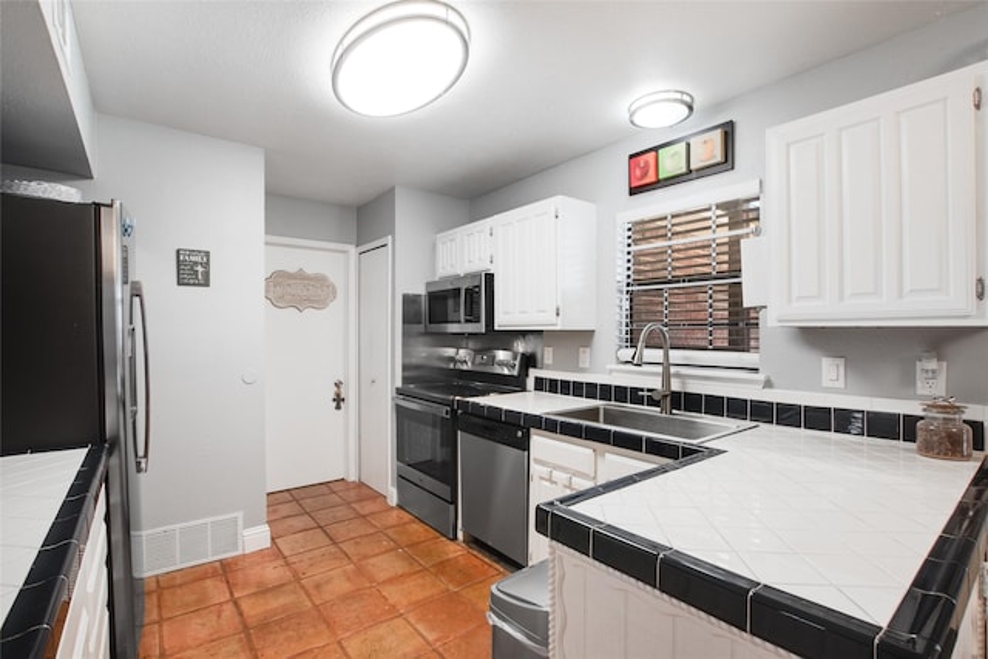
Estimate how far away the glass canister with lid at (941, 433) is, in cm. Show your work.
Edges: (944, 397), (944, 459)
True size ~ 19.8 cm
Size in the image = 459 - 397 = 62 px
Focal length ~ 480 px
Depth = focal length * true size / size in the image = 480 * 19.8 / 62 = 153.3 cm
